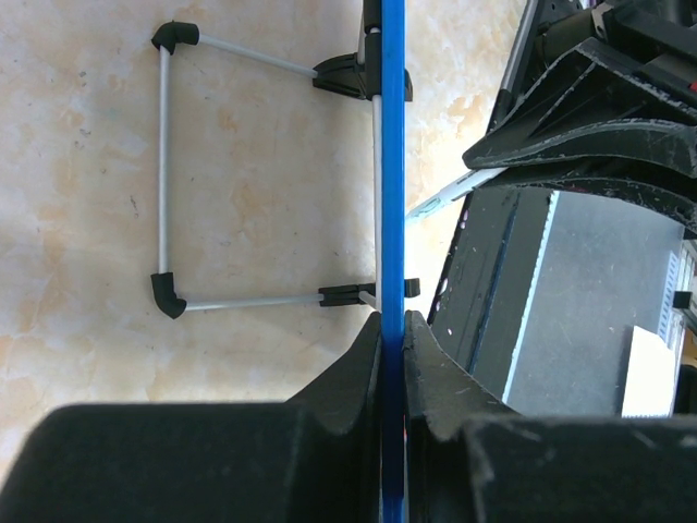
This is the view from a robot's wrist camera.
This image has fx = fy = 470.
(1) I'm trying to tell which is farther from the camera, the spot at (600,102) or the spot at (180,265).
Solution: the spot at (180,265)
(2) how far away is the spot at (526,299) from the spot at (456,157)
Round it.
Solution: 16 centimeters
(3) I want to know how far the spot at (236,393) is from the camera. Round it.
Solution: 29 centimeters
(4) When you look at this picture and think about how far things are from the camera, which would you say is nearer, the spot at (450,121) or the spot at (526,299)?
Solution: the spot at (450,121)
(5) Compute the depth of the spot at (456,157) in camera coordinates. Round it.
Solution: 41 centimeters
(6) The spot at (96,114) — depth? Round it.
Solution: 25 centimeters
